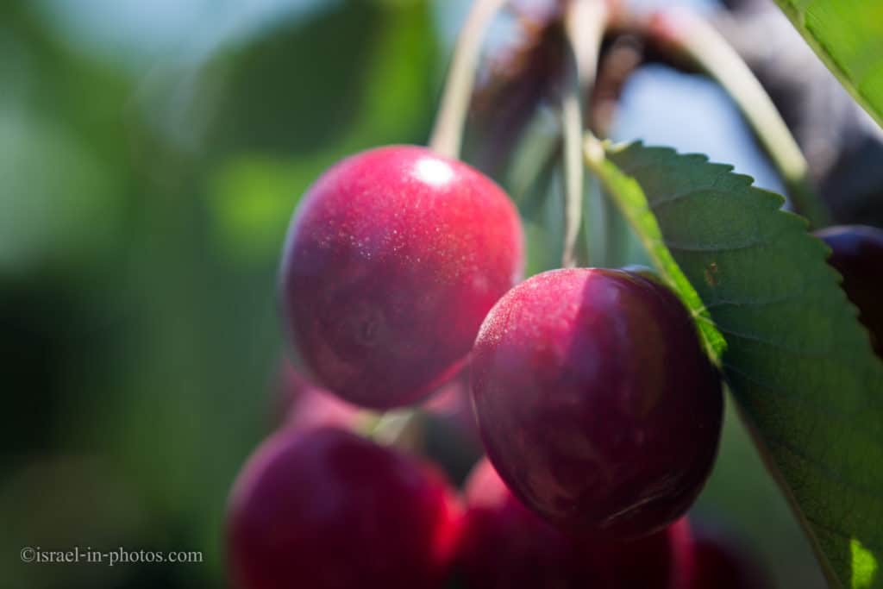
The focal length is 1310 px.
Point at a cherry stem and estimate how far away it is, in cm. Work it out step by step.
Position in the image: (742, 94)
Endpoints: (664, 12), (829, 222)
Apparent span = sqrt((829 - 664)^2 + (222 - 12)^2) = 267 px
True span ≈ 2.9 cm
Distance from the camera = focal length * true span / apparent span = 1310 * 2.9 / 267 = 14.2 cm
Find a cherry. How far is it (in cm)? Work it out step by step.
Position in the image: (598, 401)
Endpoints: (537, 277), (659, 528)
Apparent span = sqrt((659 - 537)^2 + (528 - 277)^2) = 279 px
True span ≈ 2.2 cm
Distance from the camera = focal length * true span / apparent span = 1310 * 2.2 / 279 = 10.3 cm
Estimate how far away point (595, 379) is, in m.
0.101
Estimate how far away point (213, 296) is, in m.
0.196
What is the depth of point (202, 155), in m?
0.196
